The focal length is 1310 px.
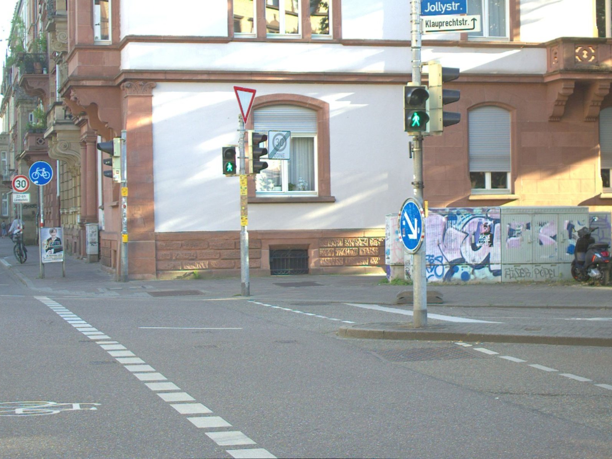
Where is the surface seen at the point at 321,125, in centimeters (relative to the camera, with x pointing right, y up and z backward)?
(37, 252, -3187)

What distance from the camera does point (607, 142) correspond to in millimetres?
33306

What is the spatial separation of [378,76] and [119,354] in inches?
739

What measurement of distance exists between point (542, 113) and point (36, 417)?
2485 cm

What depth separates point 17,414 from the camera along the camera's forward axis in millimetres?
9944

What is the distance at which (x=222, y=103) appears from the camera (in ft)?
102

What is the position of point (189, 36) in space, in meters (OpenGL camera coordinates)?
(-2.75, 4.52, -30.87)

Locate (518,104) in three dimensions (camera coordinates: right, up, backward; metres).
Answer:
(5.28, 3.08, -32.72)

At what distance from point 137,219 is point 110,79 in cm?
385

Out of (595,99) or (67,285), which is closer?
(67,285)

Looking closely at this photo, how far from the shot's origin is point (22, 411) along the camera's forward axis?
997 centimetres

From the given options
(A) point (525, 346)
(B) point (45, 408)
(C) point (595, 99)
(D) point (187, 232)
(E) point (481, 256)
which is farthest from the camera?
(C) point (595, 99)

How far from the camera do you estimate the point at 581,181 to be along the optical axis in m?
33.2

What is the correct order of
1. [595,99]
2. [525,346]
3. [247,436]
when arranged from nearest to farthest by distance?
[247,436] → [525,346] → [595,99]

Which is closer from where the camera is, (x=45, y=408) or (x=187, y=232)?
(x=45, y=408)

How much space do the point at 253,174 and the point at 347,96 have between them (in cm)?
299

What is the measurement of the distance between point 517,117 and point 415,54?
3.06 meters

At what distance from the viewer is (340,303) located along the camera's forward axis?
23981 millimetres

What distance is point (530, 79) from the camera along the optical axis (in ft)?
107

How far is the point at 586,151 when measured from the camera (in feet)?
109

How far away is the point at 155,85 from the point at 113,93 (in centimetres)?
186

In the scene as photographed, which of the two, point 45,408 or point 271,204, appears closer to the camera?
point 45,408

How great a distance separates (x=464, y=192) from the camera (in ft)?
106
